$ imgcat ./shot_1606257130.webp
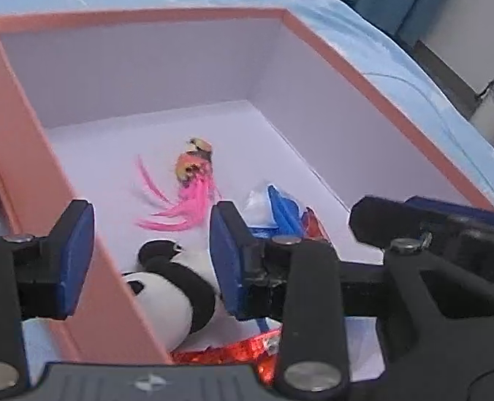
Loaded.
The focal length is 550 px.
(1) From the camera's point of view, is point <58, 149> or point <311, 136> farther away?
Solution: point <311, 136>
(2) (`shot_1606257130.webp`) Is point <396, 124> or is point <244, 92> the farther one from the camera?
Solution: point <244, 92>
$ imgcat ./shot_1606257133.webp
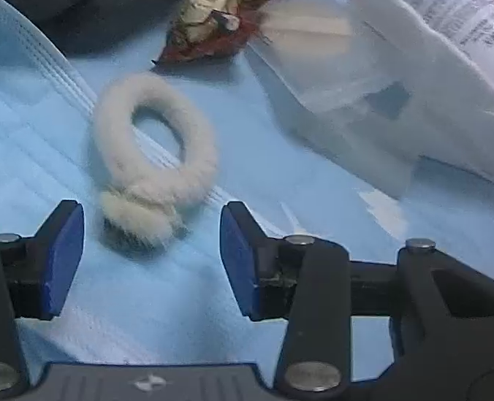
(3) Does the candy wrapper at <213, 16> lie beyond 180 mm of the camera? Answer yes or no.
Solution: Yes
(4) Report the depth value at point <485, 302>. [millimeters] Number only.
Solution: 87
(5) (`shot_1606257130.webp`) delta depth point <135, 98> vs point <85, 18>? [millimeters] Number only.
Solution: 99
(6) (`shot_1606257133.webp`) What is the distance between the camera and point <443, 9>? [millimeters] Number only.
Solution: 307
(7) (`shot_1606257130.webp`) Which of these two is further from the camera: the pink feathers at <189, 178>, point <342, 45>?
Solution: point <342, 45>
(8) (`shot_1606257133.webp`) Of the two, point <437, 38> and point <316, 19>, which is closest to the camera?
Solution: point <437, 38>
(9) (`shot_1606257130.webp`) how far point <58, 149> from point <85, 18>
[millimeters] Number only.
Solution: 116
